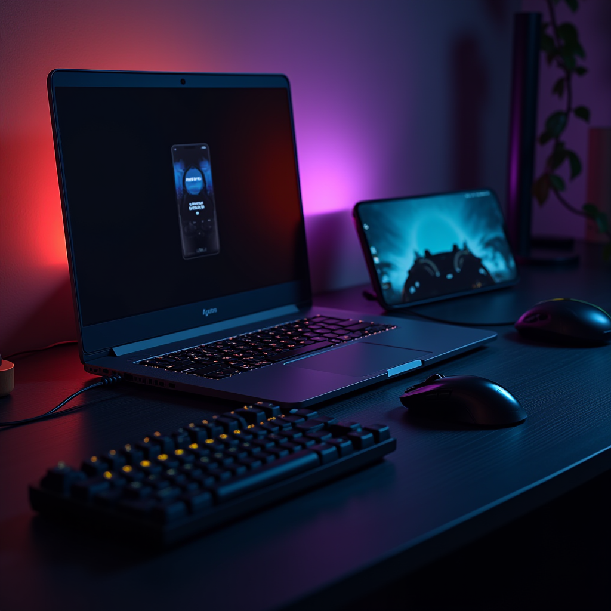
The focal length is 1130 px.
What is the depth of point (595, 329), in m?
1.188
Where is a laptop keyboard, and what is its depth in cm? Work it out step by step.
Location: (265, 346)
Edges: (138, 363), (395, 326)
Size in pixels = sqrt((395 - 138)**2 + (363 - 326)**2) = 260 px
True size ~ 26.8 cm
Depth = focal length * true size / size in pixels = 1130 * 26.8 / 260 = 116.5 cm
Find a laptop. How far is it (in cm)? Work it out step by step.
Location: (206, 244)
Edges: (51, 73), (341, 393)
Size in pixels = sqrt((341 - 51)**2 + (393 - 73)**2) = 432 px
True size ~ 46.0 cm
Depth = focal length * true size / size in pixels = 1130 * 46.0 / 432 = 120.3 cm
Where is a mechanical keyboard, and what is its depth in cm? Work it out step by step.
Location: (209, 472)
Edges: (35, 508), (389, 435)
Size in pixels = sqrt((389 - 35)**2 + (508 - 435)**2) = 361 px
True size ~ 27.1 cm
Depth = focal length * true size / size in pixels = 1130 * 27.1 / 361 = 84.8 cm
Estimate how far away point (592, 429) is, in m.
0.958
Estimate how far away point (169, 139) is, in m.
1.213
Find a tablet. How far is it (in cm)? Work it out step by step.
Location: (435, 246)
Edges: (363, 247), (508, 245)
Size in pixels = sqrt((508 - 363)**2 + (247 - 245)**2) = 145 px
True size ~ 19.1 cm
Depth = focal length * true size / size in pixels = 1130 * 19.1 / 145 = 148.8 cm
